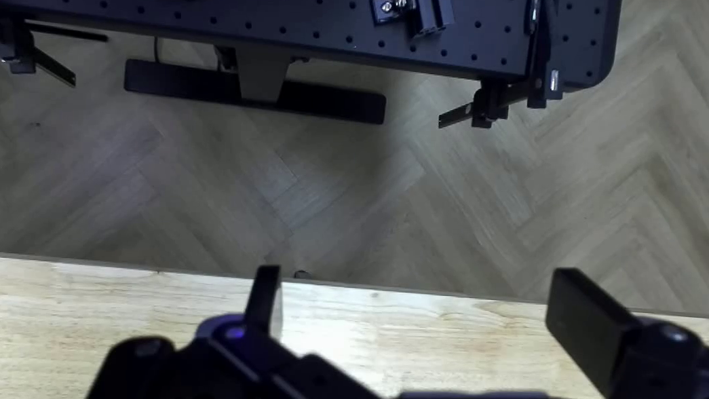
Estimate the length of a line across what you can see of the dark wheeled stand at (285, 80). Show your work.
True size ≈ 60.1 cm
Edge pixels: (129, 59), (376, 93)
Size in the image = √((376 - 129)² + (93 - 59)²) = 249 px
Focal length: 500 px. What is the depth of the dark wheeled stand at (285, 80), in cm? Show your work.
Distance = focal length · true size / size in the image = 500 · 60.1 / 249 = 120.7 cm
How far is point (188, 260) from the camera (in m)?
1.250
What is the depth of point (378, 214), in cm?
131.6
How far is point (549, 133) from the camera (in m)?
1.373
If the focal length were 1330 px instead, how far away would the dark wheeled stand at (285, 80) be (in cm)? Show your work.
Distance = focal length · true size / size in the image = 1330 · 60.1 / 249 = 321.0 cm
